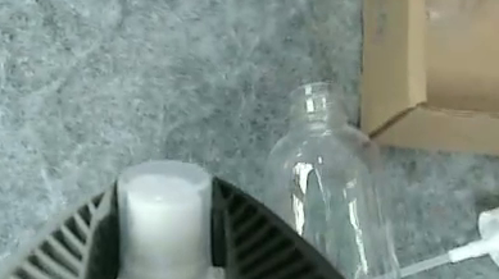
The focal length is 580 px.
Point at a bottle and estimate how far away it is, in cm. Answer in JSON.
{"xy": [323, 177], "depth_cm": 22.7}
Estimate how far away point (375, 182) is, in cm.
22.8
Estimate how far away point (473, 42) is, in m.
0.255
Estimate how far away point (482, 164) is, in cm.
23.2
